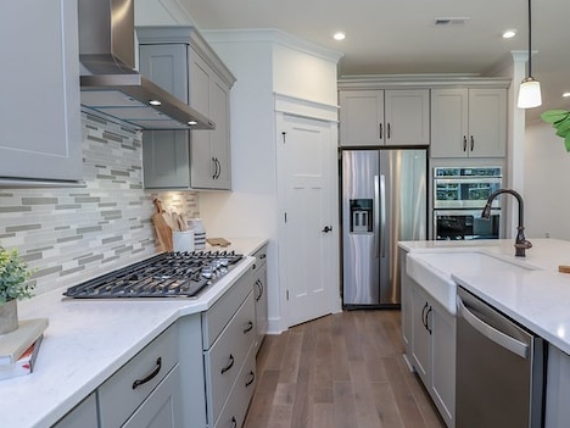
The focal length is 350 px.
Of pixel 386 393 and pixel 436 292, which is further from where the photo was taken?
pixel 386 393

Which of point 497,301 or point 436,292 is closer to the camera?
point 497,301

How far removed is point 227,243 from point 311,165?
1234 mm

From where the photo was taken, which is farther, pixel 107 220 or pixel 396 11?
pixel 396 11

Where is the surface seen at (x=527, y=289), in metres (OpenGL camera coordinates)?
(0.96, -0.30, -1.29)

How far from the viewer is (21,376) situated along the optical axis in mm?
811

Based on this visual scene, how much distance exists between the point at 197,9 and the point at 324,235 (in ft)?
7.62

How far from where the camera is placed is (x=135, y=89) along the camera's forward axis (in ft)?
4.53

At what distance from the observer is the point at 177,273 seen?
1702 millimetres

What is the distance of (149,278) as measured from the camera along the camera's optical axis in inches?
63.1

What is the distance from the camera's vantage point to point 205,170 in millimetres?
2623

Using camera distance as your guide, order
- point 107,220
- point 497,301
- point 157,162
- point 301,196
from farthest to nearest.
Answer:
point 301,196
point 157,162
point 107,220
point 497,301

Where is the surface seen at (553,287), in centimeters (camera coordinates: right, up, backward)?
(109, -30, -132)

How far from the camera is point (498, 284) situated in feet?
4.52

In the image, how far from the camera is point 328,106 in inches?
144

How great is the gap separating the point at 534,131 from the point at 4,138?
28.4 feet

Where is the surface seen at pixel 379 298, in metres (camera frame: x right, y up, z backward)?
(1.08, -0.95, -3.87)

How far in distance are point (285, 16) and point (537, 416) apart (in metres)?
3.11

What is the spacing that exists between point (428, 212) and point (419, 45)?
1.77 metres

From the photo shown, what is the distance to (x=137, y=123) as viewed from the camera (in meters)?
2.12

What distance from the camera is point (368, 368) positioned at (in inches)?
99.7

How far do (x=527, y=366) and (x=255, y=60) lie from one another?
123 inches

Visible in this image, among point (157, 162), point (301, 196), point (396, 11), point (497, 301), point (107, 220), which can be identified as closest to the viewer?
point (497, 301)
